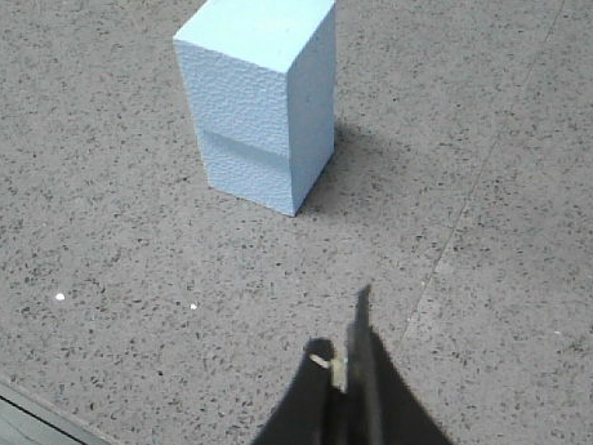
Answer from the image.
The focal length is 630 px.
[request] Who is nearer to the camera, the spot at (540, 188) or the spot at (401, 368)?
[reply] In the comparison between the spot at (540, 188) and the spot at (401, 368), the closer to the camera is the spot at (401, 368).
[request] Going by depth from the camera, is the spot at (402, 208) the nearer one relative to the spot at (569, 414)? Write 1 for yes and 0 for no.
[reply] 0
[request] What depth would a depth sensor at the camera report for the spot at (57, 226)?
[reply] The camera sees the spot at (57, 226) at a depth of 15.2 inches.
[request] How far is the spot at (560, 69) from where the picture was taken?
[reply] The scene depth at the spot at (560, 69) is 17.8 inches.
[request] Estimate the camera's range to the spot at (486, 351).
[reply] In this image, the depth of the spot at (486, 351) is roughly 12.9 inches.
